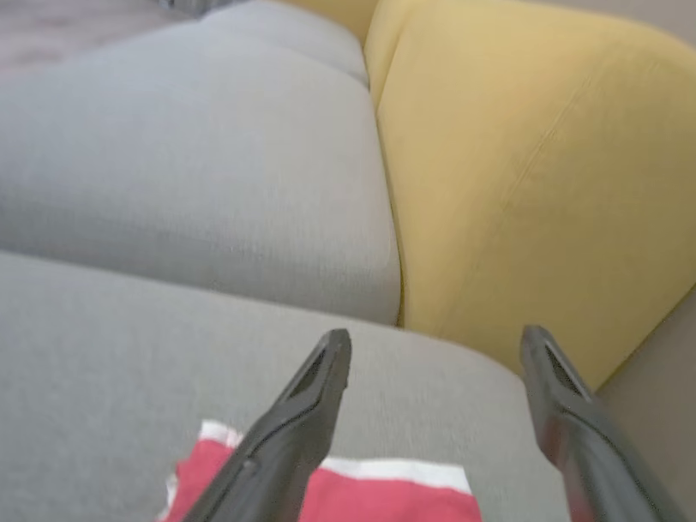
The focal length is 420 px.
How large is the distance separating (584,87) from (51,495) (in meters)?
0.467

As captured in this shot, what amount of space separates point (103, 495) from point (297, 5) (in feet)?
8.675

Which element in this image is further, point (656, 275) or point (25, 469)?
point (656, 275)

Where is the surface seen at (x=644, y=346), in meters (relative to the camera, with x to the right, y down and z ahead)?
(0.399, 0.113, 0.502)

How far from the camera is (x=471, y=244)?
0.454m

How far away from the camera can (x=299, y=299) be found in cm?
50.5

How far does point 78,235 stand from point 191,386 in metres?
0.271

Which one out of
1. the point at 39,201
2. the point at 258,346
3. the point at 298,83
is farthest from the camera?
the point at 298,83

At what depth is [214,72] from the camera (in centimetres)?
86.1

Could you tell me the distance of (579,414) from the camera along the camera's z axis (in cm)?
7.1

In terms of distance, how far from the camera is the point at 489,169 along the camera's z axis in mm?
437

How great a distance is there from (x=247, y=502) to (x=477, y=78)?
22.73 inches

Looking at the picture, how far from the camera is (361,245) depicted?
55.5 centimetres

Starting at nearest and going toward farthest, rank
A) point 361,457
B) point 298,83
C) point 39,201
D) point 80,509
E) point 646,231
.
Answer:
1. point 80,509
2. point 361,457
3. point 646,231
4. point 39,201
5. point 298,83

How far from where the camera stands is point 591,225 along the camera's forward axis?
1.306 feet

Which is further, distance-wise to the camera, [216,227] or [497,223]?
[216,227]

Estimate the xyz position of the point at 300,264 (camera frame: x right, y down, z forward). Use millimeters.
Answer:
(-53, 5, 508)

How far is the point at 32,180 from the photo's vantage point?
1.553ft

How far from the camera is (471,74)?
56.7 cm

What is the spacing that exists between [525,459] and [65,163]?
530mm

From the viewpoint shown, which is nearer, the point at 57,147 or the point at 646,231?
the point at 646,231

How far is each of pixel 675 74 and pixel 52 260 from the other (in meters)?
0.617

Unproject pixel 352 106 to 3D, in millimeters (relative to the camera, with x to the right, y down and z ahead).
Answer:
(16, -366, 1067)
